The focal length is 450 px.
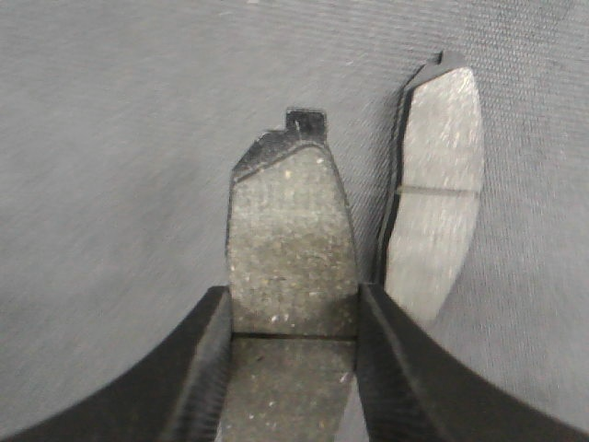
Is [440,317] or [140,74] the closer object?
[140,74]

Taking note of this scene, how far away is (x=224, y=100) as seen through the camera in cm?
18.7

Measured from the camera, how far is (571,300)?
0.212m

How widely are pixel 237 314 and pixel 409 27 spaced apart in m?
0.140

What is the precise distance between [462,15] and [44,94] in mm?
172

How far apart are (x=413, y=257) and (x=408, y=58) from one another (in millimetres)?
83

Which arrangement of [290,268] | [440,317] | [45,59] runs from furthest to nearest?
[440,317] → [45,59] → [290,268]

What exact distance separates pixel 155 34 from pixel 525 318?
7.97 inches

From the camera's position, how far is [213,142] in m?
0.189

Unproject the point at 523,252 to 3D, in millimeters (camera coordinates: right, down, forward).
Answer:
(103, 21, 207)

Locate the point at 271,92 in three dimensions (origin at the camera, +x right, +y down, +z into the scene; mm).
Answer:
(-9, -47, 188)

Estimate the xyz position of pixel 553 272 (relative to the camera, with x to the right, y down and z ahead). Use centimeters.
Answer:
(11.7, 3.0, 20.9)

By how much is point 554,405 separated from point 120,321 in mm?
205

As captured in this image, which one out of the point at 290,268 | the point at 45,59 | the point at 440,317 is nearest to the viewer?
the point at 290,268

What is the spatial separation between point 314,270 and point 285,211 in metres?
0.017

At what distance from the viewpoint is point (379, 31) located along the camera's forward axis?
7.46 inches

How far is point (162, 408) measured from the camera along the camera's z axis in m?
0.067

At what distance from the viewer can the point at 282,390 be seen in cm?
12.0

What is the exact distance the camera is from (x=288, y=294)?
0.390 feet

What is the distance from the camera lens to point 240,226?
11.9 cm

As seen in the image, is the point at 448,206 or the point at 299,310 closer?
the point at 299,310

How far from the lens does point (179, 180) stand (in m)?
0.189

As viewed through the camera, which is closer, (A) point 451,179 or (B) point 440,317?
(A) point 451,179
